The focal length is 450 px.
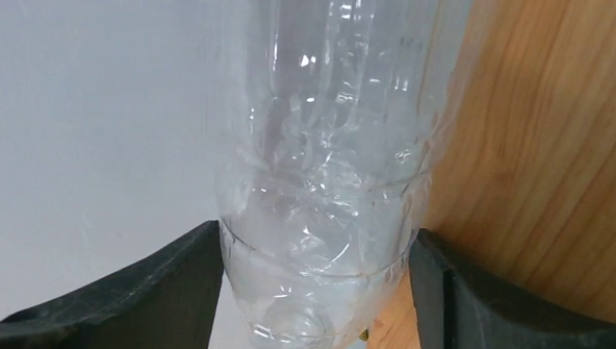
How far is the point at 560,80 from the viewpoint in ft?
0.305

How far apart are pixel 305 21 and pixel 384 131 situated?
3.4cm

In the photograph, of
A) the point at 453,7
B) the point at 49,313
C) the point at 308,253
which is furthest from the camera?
the point at 308,253

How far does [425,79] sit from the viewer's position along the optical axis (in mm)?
113

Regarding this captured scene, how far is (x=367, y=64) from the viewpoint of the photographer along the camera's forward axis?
4.38 inches

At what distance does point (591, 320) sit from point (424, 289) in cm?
5.1

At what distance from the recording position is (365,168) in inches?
4.70

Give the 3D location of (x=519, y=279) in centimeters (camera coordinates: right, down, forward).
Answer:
(5.5, 2.7, 11.3)

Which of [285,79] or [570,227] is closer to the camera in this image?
[570,227]

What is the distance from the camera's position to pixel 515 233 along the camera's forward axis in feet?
0.368

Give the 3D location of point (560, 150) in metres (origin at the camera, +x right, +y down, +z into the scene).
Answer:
(0.056, -0.005, 0.096)

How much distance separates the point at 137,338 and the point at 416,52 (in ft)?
0.291

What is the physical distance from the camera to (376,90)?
0.373 ft

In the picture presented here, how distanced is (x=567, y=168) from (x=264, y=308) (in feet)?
0.304

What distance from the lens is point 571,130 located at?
92 millimetres

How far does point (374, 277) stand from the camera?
132 mm

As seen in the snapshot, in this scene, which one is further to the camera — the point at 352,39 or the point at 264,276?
the point at 264,276

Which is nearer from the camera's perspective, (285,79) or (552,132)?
(552,132)

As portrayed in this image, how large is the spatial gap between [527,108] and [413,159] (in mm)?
32

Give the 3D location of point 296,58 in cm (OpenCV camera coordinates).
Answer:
(-0.3, -3.0, 11.5)

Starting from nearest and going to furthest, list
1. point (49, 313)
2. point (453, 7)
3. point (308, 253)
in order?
point (49, 313) < point (453, 7) < point (308, 253)

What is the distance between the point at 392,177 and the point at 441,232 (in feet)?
0.106

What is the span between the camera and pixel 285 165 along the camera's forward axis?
121mm
